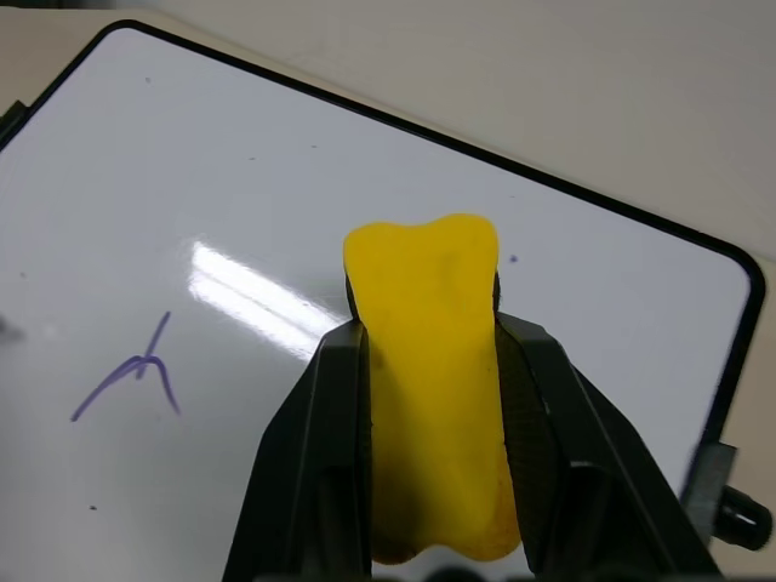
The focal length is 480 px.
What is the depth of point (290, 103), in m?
0.193
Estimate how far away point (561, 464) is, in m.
0.063
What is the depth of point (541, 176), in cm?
17.3
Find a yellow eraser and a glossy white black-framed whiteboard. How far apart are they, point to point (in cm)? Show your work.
Yellow eraser: pixel (421, 279), depth: about 10.1 cm
Glossy white black-framed whiteboard: pixel (268, 166), depth: about 18.0 cm
Offset across the image: about 6.8 cm
Depth offset = 18.0 - 10.1 = 7.9 cm
Total distance = sqrt(offset across the image^2 + depth offset^2) = sqrt(6.8^2 + 7.9^2) = 10.4 cm
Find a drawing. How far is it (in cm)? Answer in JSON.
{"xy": [136, 364], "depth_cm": 15.7}
